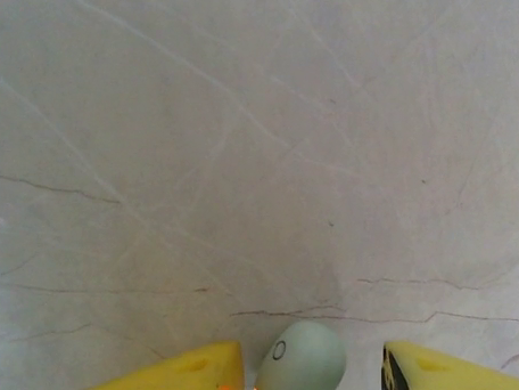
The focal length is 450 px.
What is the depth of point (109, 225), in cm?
7.7
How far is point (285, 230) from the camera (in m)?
0.089
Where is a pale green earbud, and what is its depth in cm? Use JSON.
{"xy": [301, 373], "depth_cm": 9.0}
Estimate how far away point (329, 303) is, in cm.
9.8
